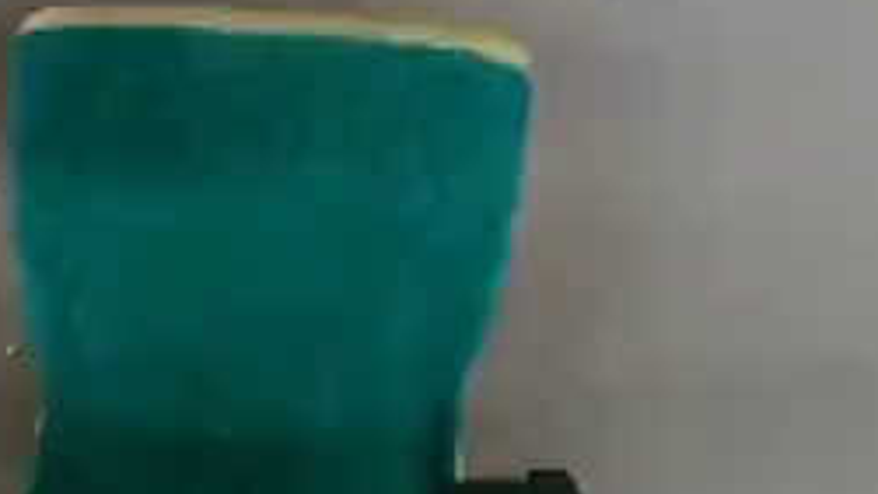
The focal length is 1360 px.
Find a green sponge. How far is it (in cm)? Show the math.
Pixel: (267, 204)
Edge pixels: (40, 374), (460, 397)
Span in pixels = √((460 - 40)² + (397 - 374)²) = 421 px
True span ≈ 5.5 cm
Depth = focal length · true span / span in pixels = 1360 · 5.5 / 421 = 17.8 cm
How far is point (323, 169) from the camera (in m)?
0.171
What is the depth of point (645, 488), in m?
0.216
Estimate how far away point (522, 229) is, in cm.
20.9
